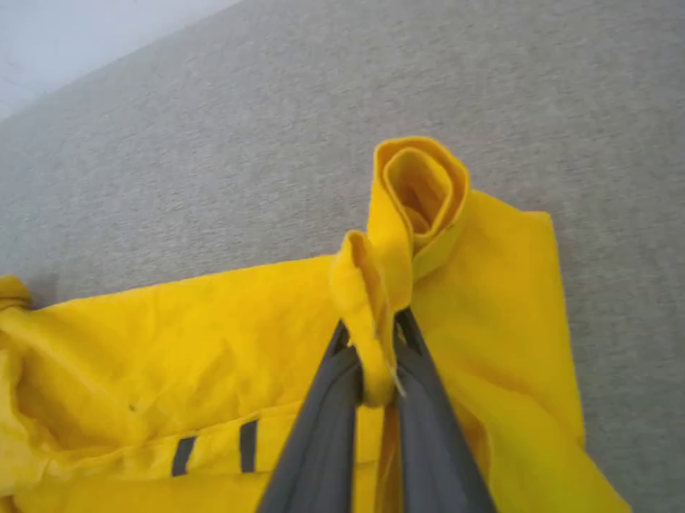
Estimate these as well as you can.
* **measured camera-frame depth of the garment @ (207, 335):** 0.16 m
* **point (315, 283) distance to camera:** 0.15 m
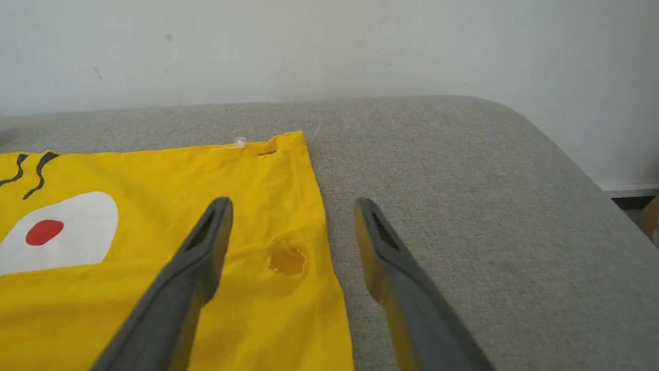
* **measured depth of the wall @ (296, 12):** 0.40 m
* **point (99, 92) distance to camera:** 0.45 m
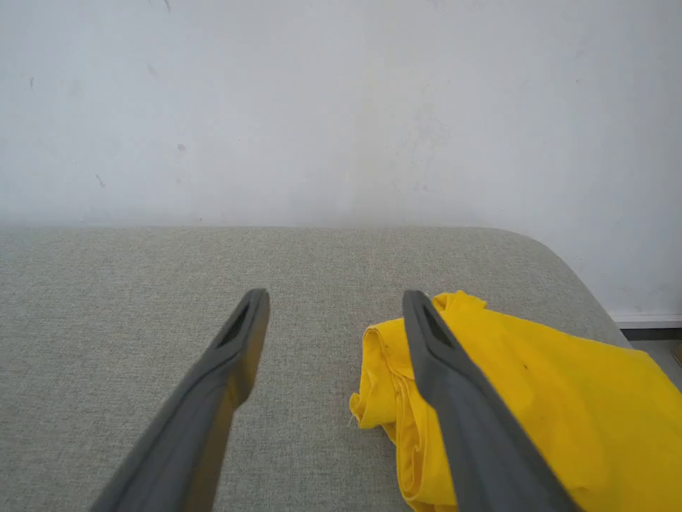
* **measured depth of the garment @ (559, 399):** 0.20 m
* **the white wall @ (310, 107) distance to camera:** 0.41 m
